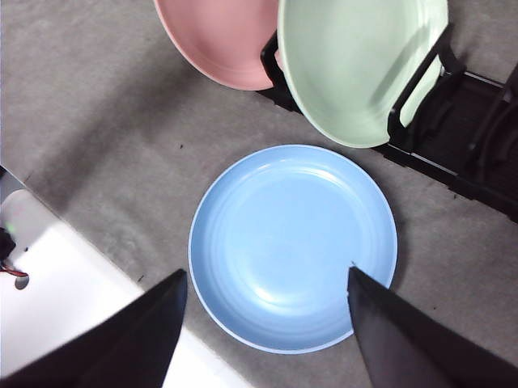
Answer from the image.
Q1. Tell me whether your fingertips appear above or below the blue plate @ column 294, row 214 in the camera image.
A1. below

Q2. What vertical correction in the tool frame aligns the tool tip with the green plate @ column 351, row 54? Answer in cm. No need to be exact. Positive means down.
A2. -7

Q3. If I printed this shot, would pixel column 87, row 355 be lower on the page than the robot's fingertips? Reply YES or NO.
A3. YES

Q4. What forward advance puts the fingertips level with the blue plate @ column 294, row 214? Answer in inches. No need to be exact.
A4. 9

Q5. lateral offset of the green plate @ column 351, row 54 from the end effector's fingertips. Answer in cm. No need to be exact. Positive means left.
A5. -8

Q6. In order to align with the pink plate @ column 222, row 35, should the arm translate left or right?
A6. left

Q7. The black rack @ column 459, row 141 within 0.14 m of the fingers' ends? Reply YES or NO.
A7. NO

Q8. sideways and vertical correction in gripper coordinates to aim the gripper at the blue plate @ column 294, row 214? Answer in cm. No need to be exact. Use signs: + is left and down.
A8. -3, 8

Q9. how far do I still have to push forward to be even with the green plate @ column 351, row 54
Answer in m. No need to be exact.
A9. 0.26

